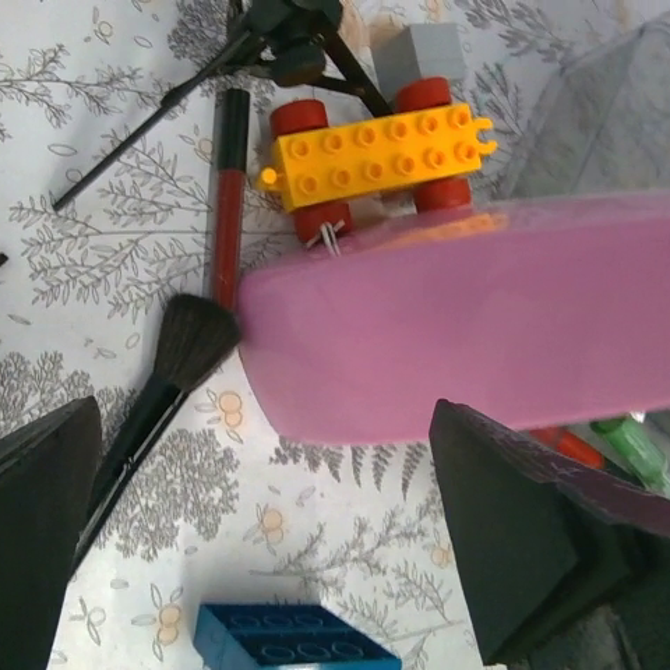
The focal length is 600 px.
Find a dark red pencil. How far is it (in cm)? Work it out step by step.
Position in the image: (233, 101)
Endpoints: (223, 306), (233, 89)
Apparent size = √((233 − 223)² + (306 − 89)²) = 217 px
True size ≈ 10.0 cm
Distance from the camera = focal length × true size ÷ apparent size = 600 × 10.0 ÷ 217 = 27.6 cm
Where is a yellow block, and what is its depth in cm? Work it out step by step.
Position in the image: (392, 152)
Endpoints: (259, 179), (477, 134)
Apparent size = √((477 − 259)² + (179 − 134)²) = 223 px
True size ≈ 10.8 cm
Distance from the camera = focal length × true size ÷ apparent size = 600 × 10.8 ÷ 223 = 29.1 cm
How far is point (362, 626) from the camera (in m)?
0.30
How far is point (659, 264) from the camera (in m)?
0.14
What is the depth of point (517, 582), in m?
0.10
